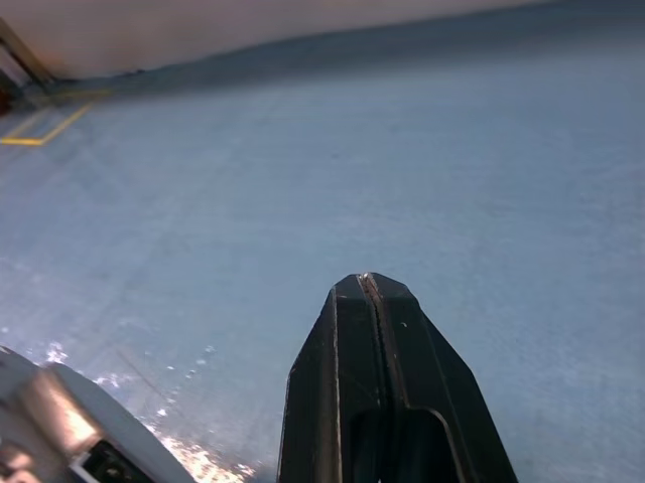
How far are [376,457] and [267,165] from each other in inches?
12.02

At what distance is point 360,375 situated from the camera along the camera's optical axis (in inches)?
2.52

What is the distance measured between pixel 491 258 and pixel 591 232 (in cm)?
5.0

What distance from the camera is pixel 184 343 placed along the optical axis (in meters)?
0.237

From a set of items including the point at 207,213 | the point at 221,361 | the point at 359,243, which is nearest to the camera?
the point at 221,361

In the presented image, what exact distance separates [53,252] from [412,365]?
40.3 centimetres

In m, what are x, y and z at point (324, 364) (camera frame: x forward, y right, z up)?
(0.068, 0.001, -0.021)

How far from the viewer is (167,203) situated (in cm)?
35.8

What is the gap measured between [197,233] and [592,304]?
25.6cm

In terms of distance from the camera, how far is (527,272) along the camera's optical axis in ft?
0.645

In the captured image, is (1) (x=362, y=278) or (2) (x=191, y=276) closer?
(1) (x=362, y=278)

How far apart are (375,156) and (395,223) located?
0.078 metres

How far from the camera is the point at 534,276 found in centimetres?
19.4

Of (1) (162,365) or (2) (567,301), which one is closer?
(2) (567,301)

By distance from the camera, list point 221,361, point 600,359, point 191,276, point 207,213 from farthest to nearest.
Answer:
point 207,213 → point 191,276 → point 221,361 → point 600,359

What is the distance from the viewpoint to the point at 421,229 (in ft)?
0.781

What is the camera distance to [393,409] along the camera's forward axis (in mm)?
62

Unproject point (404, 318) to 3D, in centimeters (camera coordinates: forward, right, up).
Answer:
(7.5, 1.6, -1.4)

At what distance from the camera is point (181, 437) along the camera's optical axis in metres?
0.196

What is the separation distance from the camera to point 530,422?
153 mm

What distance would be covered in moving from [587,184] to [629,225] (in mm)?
35

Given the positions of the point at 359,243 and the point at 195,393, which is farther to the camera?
the point at 359,243

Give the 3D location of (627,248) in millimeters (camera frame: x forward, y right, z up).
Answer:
(189, 148, -2)
